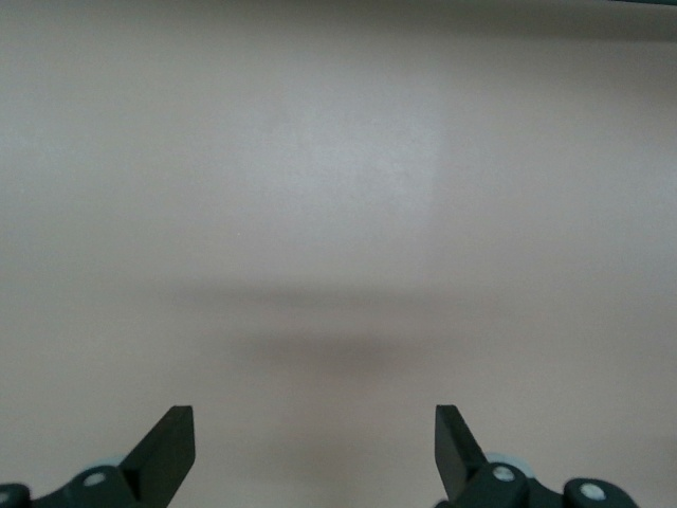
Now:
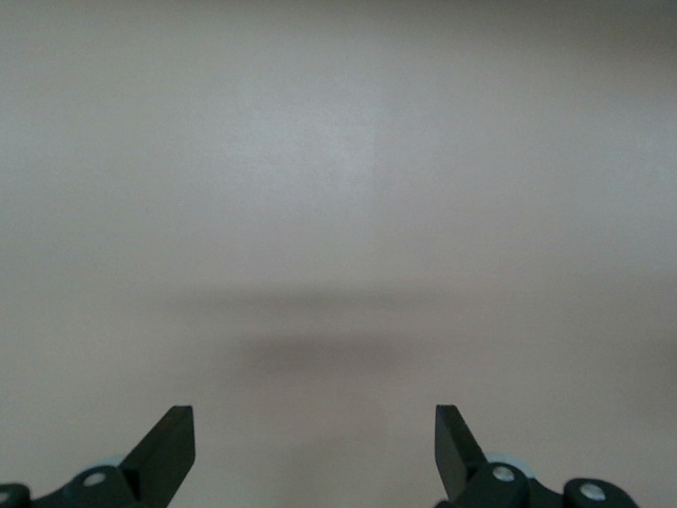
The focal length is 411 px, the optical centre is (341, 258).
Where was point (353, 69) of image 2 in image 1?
[416, 107]
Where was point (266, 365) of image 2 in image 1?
[314, 395]
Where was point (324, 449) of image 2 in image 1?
[367, 481]
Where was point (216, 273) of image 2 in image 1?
[270, 303]
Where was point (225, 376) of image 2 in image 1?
[274, 404]
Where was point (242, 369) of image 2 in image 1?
[291, 399]
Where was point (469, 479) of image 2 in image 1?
on the gripper
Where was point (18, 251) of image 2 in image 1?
[82, 273]
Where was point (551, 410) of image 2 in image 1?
[601, 454]
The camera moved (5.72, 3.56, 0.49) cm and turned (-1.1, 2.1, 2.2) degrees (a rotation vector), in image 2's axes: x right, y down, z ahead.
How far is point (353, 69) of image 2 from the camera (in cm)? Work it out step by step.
Same point in image 1: (416, 107)
Lens distortion: small
With the camera's turn undone = (416, 107) rotated by (1.1, -2.1, -2.2) degrees = (395, 96)
Parallax in x = 395 - 353 = 42 px
Pixels from centre = 395 - 341 = 54 px
Depth = (focal length × move right - pixels from centre × move ahead) / parallax = (411 × 5.72 - 54 × 0.49) / 42 = (2350.92 - 26.46) / 42 = 2324.46 / 42 = 55.3 cm
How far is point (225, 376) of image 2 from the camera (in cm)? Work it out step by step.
Same point in image 1: (274, 404)
Lens distortion: small
With the camera's turn undone = (274, 404) rotated by (1.1, -2.1, -2.2) degrees = (264, 399)
Parallax in x = 264 - 225 = 39 px
Pixels from centre = 264 - 341 = -77 px
Depth = (focal length × move right - pixels from centre × move ahead) / parallax = (411 × 5.72 - (-77) × 0.49) / 39 = (2350.92 - (-37.73)) / 39 = 2388.65 / 39 = 61.2 cm
